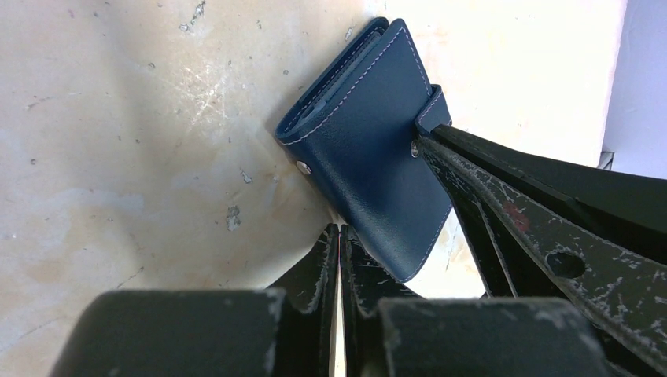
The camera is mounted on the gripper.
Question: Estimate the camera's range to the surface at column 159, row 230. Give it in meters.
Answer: 0.103 m

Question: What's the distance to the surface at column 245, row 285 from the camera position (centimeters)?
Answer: 12.8 cm

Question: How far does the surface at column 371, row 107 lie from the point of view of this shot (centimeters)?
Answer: 13.3 cm

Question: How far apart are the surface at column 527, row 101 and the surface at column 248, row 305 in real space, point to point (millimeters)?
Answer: 310 mm

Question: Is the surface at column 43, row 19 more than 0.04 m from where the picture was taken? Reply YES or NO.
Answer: YES

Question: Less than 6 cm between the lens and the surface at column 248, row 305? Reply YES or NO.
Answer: YES

